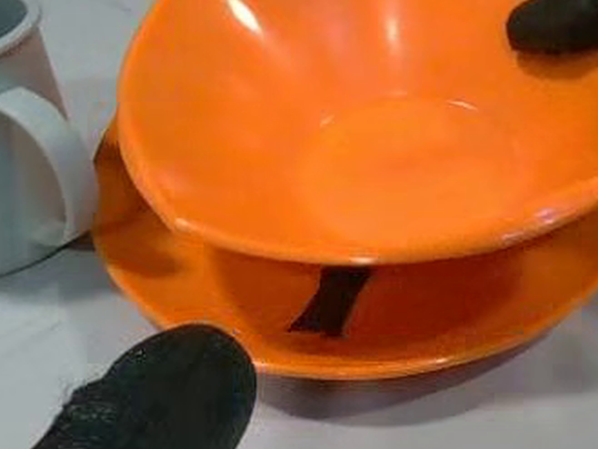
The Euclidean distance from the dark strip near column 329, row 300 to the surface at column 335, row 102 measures 0.103 metres.
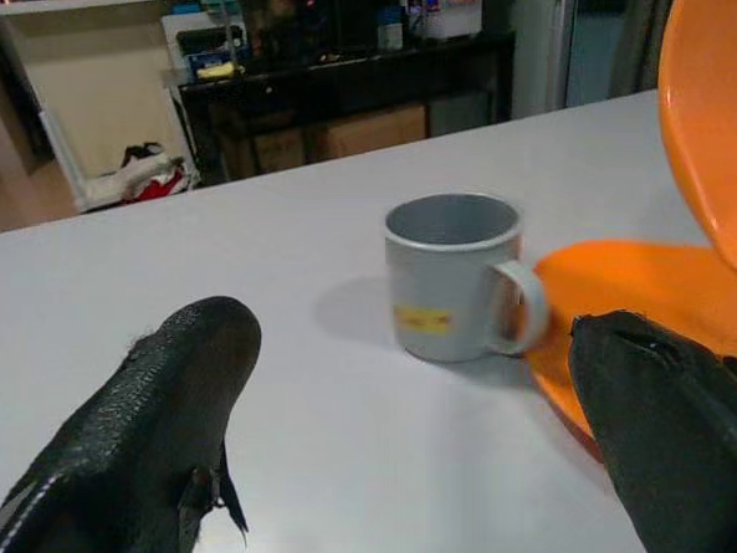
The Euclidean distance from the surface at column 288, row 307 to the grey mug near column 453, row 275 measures 0.155 metres.
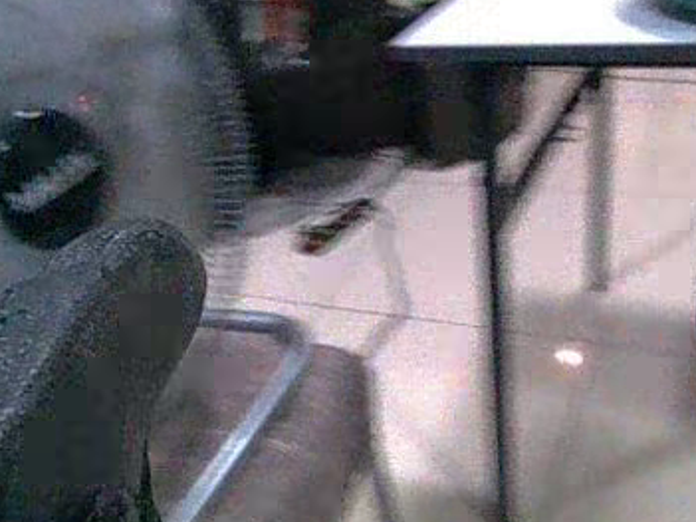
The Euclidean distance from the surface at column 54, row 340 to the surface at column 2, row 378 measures 0.006 metres.
